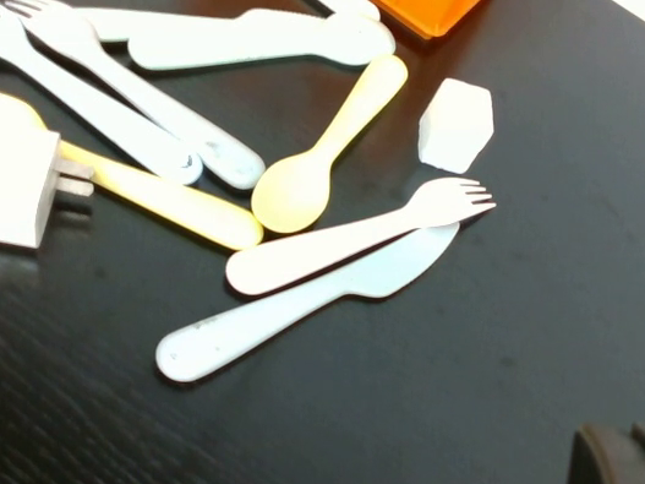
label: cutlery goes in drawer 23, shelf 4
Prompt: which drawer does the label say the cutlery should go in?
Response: drawer 23

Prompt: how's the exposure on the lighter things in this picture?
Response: the lighter things look overexposed and washed out, with a lot of their detail lost.

Prompt: So how far away from us is point (449, 268) in this picture?
Response: about 14.5 inches

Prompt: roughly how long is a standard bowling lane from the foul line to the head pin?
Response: it's 60 feet, or about 18.3 metres.

Prompt: Quick one: point (313, 447) nearer the lens than the pink fork seen at (359, 245)?
Response: yes

Prompt: For this image, is point (486, 306) less than 8 inches away from the camera?
Response: no

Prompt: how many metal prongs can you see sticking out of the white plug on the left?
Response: two prongs

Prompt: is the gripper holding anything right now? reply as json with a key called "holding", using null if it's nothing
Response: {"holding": null}

